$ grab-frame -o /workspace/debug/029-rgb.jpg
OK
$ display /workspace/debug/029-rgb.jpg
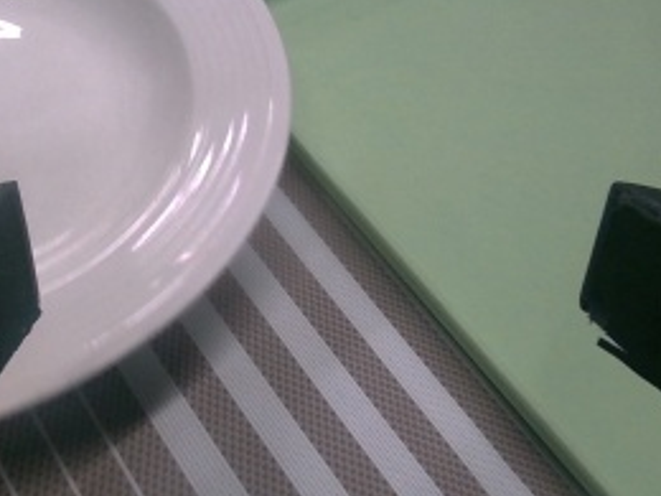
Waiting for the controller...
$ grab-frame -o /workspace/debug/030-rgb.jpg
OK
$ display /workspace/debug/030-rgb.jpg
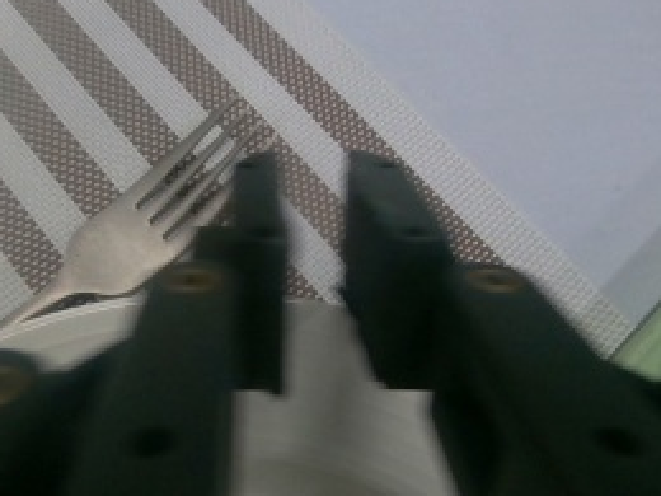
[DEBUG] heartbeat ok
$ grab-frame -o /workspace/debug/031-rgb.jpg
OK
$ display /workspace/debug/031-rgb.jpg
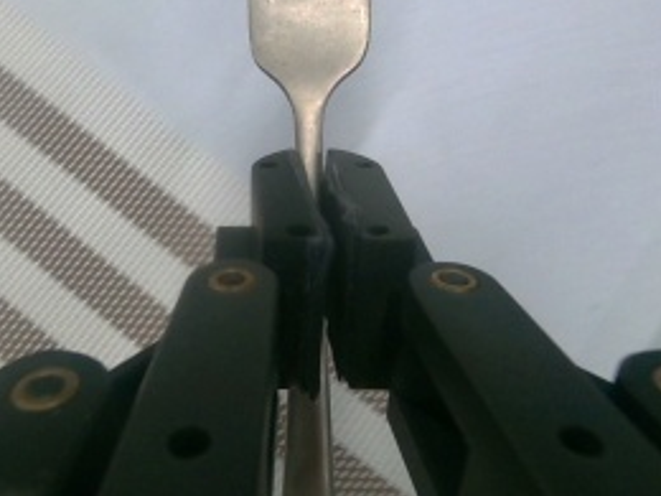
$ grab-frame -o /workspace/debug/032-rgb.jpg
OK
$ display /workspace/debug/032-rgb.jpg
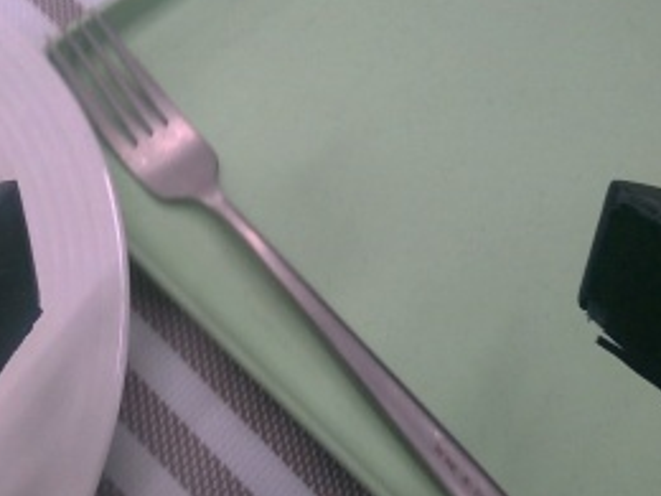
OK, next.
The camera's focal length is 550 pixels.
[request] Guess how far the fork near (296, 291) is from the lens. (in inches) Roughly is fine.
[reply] 6
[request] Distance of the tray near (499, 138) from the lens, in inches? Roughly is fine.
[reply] 8
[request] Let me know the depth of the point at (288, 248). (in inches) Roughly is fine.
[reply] 7
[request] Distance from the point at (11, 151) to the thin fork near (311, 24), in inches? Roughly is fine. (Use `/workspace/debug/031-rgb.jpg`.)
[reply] 3
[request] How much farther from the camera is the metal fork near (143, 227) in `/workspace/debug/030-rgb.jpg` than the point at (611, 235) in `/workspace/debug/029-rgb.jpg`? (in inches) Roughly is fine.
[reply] 2
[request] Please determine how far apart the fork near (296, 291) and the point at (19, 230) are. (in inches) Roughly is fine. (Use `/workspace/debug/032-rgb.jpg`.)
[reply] 4
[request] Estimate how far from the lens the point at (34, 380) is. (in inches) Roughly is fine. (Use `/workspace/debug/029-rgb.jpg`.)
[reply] 4
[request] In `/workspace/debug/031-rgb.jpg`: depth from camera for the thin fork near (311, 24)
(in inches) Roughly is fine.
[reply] 4
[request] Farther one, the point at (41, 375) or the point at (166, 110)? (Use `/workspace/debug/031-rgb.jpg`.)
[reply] point at (166, 110)
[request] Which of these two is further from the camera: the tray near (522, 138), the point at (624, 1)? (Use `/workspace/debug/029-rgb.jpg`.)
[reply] point at (624, 1)
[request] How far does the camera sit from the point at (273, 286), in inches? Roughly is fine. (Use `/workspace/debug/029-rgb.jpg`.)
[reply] 7
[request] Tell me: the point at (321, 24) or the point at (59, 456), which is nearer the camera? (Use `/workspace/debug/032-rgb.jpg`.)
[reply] point at (59, 456)
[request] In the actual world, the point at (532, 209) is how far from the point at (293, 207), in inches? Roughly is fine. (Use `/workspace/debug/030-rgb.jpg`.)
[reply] 3
